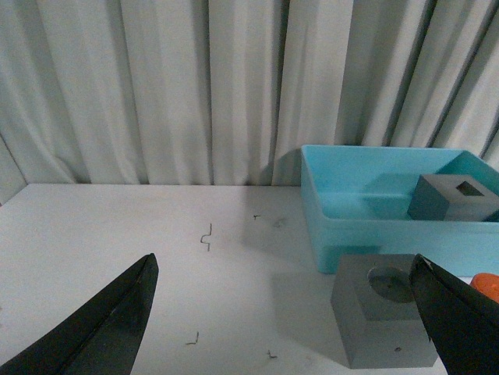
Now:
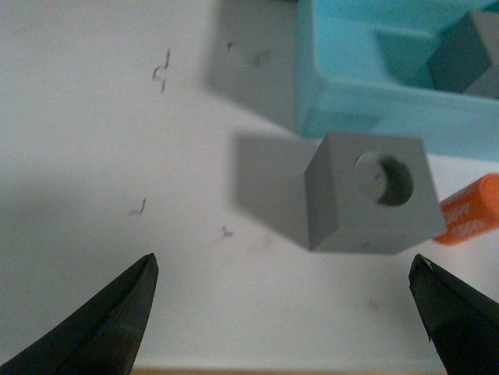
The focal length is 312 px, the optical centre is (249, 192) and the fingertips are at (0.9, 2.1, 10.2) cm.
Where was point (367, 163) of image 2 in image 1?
[378, 275]
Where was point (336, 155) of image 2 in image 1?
[351, 270]
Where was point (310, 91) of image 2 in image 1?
[321, 231]
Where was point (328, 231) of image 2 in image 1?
[359, 334]
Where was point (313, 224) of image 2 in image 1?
[346, 338]
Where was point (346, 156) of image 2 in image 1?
[359, 270]
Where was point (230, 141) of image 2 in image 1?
[264, 281]
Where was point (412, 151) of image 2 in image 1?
[410, 263]
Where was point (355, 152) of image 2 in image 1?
[366, 267]
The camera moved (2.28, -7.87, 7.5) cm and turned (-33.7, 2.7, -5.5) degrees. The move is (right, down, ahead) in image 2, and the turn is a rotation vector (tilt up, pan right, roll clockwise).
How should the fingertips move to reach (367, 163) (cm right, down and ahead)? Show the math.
Same point in image 1: (378, 275)
Lens distortion: small
Corrected for the turn = (378, 275) rotated by (33.7, -2.7, 5.5) degrees = (363, 98)
Shift in y = 98 - 163 = -65 px
Pixels from centre = 98 - 192 = -94 px
Depth = (focal length × move down - pixels from centre × move ahead) / shift = (312 × (-7.87) - (-94) × 7.5) / (-65) = (-2455.44 - (-705)) / (-65) = -1750.44 / (-65) = 26.9 cm
Right of the camera = (x - centre x) × depth / focal length = (367 - 249) × 26.9 / 312 = 10.2 cm
Down from the camera = (y - centre y) × depth / focal length = (163 - 192) × 26.9 / 312 = -2.5 cm
From the fingertips = (right, down, depth) - fingertips = (10.2, -2.5, 26.9) - (0.9, 2.1, 10.2) = (9.3, -4.6, 16.7) cm
Between the fingers? no
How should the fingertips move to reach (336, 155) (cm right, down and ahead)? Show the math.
Same point in image 1: (351, 270)
Lens distortion: small
Corrected for the turn = (351, 270) rotated by (33.7, -2.7, 5.5) degrees = (338, 90)
Shift in y = 90 - 155 = -65 px
Pixels from centre = 90 - 192 = -102 px
Depth = (focal length × move down - pixels from centre × move ahead) / shift = (312 × (-7.87) - (-102) × 7.5) / (-65) = (-2455.44 - (-765)) / (-65) = -1690.44 / (-65) = 26.0 cm
Right of the camera = (x - centre x) × depth / focal length = (336 - 249) × 26.0 / 312 = 7.2 cm
Down from the camera = (y - centre y) × depth / focal length = (155 - 192) × 26.0 / 312 = -3.1 cm
From the fingertips = (right, down, depth) - fingertips = (7.2, -3.1, 26.0) - (0.9, 2.1, 10.2) = (6.3, -5.2, 15.8) cm
Between the fingers? no
